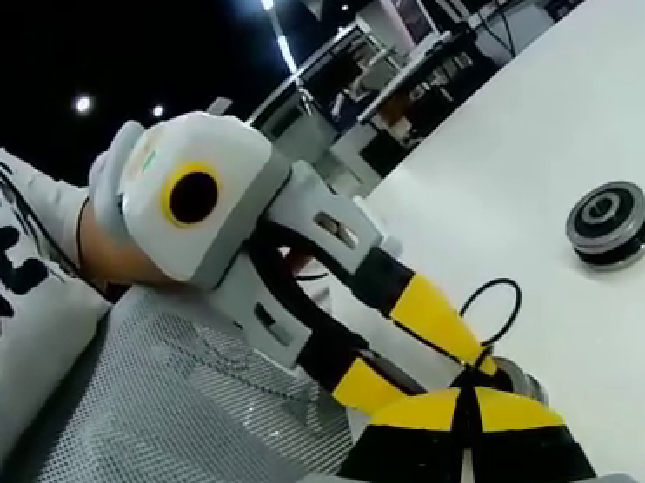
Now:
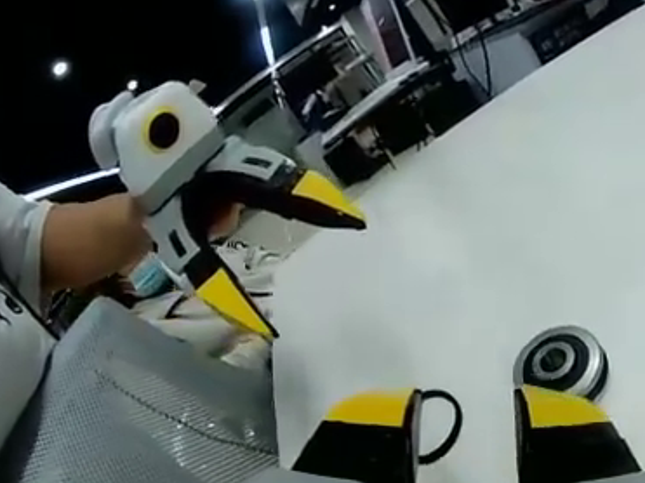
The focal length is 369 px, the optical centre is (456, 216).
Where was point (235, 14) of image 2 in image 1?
[249, 28]
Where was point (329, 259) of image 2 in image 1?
[378, 216]
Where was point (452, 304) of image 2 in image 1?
[501, 212]
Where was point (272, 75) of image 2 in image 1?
[295, 83]
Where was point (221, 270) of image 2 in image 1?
moved
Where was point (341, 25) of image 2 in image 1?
[357, 24]
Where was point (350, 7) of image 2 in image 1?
[363, 5]
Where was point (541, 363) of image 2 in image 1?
[590, 212]
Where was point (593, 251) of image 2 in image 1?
[623, 139]
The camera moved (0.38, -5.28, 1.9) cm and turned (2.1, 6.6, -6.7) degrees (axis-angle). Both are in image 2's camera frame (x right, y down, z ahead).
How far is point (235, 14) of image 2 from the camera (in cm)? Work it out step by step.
Same point in image 1: (249, 28)
Lens distortion: too large to triangulate
Depth by eye ≈ 290.7 cm
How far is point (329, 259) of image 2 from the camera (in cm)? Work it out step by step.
Same point in image 1: (378, 216)
Lens distortion: too large to triangulate
Depth by eye ≈ 44.4 cm
